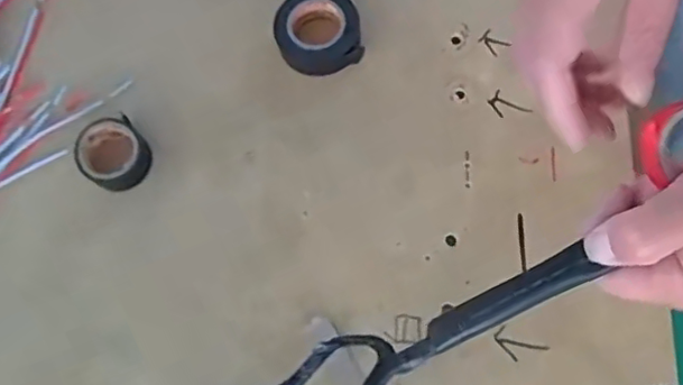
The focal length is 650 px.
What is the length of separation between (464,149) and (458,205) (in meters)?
0.037

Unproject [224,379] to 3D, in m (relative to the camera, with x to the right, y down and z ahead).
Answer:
(-0.066, 0.106, 0.371)

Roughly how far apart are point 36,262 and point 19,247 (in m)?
0.015

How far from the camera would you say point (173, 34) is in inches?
17.69

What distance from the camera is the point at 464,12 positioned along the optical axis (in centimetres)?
43.4

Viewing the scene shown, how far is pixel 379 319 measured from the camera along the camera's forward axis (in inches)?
14.92

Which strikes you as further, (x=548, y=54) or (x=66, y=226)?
(x=66, y=226)

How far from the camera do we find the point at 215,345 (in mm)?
380

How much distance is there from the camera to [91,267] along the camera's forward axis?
0.397 meters

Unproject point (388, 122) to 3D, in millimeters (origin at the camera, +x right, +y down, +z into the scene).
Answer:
(30, -44, 414)

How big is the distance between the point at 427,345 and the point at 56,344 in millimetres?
232

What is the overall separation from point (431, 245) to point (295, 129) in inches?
4.45

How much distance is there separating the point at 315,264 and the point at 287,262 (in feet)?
0.055

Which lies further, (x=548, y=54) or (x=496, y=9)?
(x=496, y=9)

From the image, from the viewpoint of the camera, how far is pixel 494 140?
1.332 feet

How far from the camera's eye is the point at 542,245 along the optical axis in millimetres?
381

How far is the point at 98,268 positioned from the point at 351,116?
0.180 m

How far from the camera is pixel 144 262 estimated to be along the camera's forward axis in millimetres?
399

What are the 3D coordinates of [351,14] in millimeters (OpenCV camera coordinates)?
(7, -114, 420)

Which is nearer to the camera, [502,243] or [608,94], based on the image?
[608,94]

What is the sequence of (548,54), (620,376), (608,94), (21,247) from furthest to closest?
(21,247), (620,376), (608,94), (548,54)

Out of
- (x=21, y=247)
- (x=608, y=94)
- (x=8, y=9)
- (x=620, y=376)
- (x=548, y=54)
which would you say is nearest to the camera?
(x=548, y=54)

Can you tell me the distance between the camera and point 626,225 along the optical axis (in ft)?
0.813
